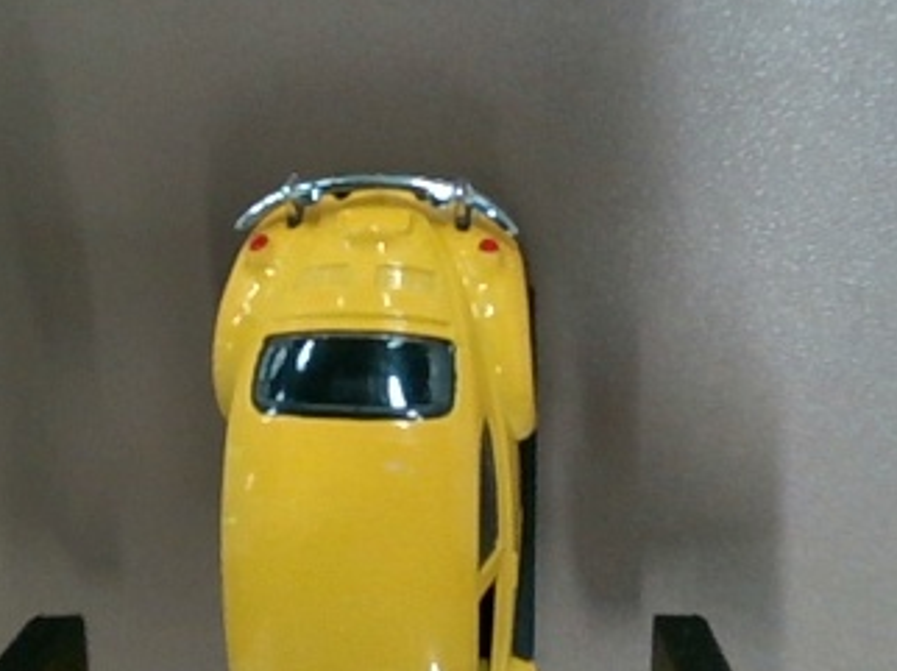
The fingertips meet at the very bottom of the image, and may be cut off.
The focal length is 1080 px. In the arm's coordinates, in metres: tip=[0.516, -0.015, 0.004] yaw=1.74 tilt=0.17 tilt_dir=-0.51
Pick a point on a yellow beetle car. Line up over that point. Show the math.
Yellow beetle car: at (371, 563)
Spot straight below the gripper: (369, 648)
Offset right in the image ≈ 0.004 m
Offset up in the image ≈ 0.026 m
Image right, in the arm's axes = (cos(yaw), sin(yaw)) = (cos(1.74), sin(1.74)) = (-0.168, 0.986)
Image up, in the arm's axes = (-sin(yaw), cos(yaw)) = (-0.986, -0.168)
Move = offset right × image right + offset up × image up = 0.004 × (-0.168, 0.986) + 0.026 × (-0.986, -0.168) = (-0.026, 0.000) m
Target = tip + move = (0.516, -0.015) + (-0.026, 0.000) = (0.490, -0.015) m
Distance to move = √((-0.026)² + 0.000²) = 0.026 m
Lined up to begin with (within 0.02 m)? 0.026 ≥ 0.02, so no
